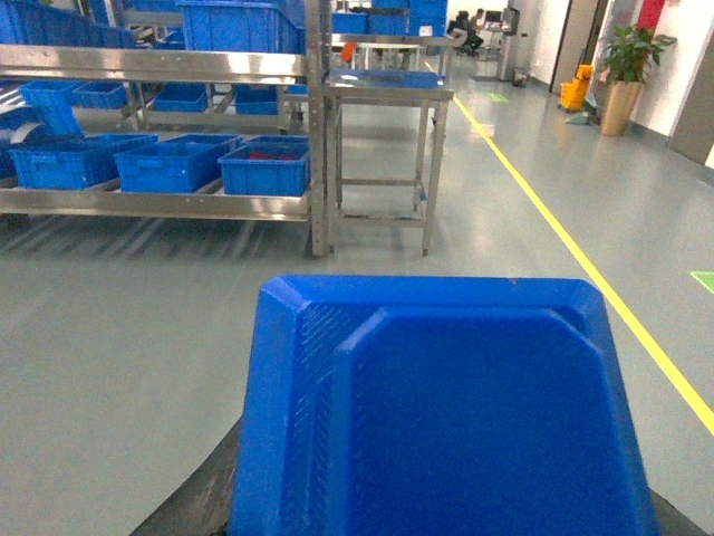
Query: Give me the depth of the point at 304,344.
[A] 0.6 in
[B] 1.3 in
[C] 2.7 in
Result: C
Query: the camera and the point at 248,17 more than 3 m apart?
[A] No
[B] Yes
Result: A
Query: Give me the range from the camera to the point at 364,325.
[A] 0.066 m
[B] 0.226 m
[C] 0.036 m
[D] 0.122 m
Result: A
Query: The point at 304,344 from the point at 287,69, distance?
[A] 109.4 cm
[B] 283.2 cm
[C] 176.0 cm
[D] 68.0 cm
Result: C
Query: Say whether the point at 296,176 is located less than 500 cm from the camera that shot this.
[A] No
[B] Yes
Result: B
